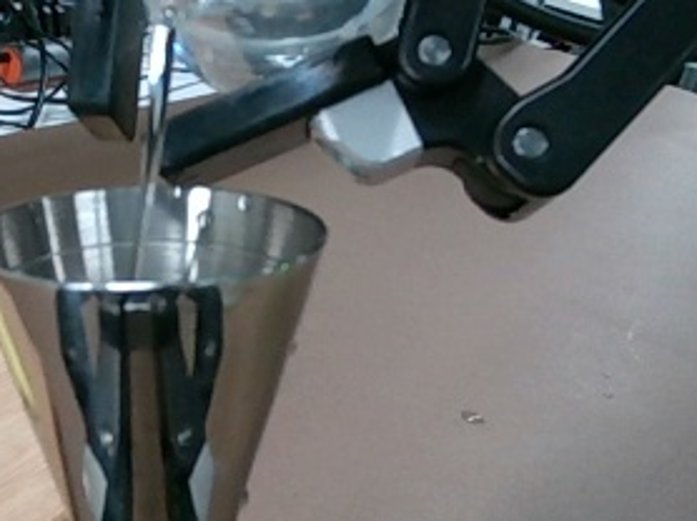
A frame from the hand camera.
How far do you reckon the steel jigger near <144, 341> is from the surface at <53, 457>?
0.9 inches
Is the separation between the steel jigger near <144, 341> and the camera under 2.4 inches? True or false?
false
What depth does the camera see the surface at <53, 457> at?
4.5 inches
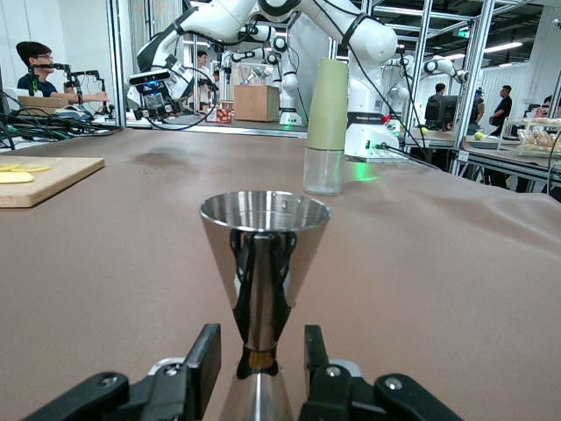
How far do you reckon the surface at <507, 277> is from the jigger near <263, 253>?
13.5 inches
Is the separation between the surface at <61, 330> and the camera under 6 inches? True or false?
false
What depth does the camera see the jigger near <263, 253> at?
4.0 inches
